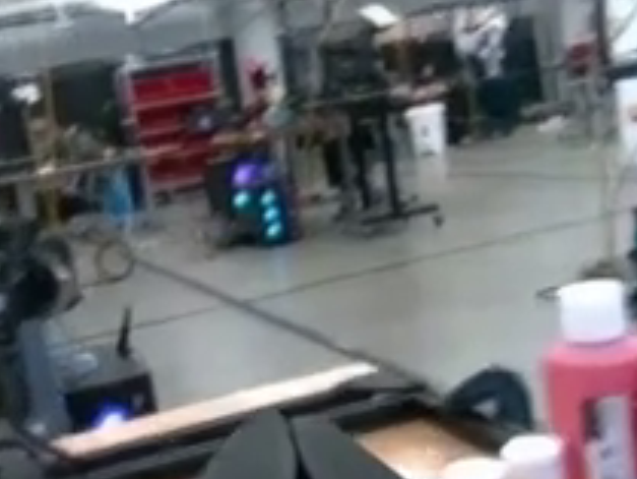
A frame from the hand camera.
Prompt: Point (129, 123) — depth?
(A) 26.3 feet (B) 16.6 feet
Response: (B)

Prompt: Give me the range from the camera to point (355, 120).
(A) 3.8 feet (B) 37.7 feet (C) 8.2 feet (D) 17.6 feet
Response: (D)

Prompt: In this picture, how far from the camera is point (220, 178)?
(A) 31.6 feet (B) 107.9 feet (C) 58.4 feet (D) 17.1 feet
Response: (D)

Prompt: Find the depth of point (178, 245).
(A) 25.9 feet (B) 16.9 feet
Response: (B)

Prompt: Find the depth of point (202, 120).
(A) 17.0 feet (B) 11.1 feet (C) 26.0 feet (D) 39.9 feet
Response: (A)

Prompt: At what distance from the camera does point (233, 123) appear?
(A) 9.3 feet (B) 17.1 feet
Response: (B)

